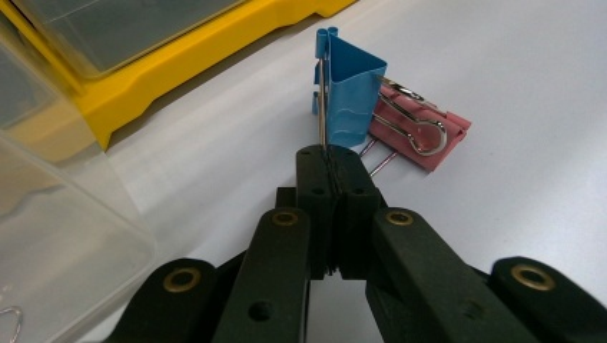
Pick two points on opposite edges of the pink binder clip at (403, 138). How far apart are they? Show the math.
Real size ≈ 3.0 cm
Opposite edges: (371, 123), (443, 158)
Size in pixels = √((443 - 371)² + (158 - 123)²) = 80 px
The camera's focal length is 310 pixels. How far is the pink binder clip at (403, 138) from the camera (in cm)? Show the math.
Distance from the camera = focal length · real size / size in pixels = 310 · 3.0 / 80 = 11.6 cm
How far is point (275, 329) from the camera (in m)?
0.045
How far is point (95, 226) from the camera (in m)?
0.122
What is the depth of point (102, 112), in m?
0.129
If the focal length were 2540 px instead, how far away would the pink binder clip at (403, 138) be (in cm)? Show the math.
Distance from the camera = focal length · real size / size in pixels = 2540 · 3.0 / 80 = 95.2 cm
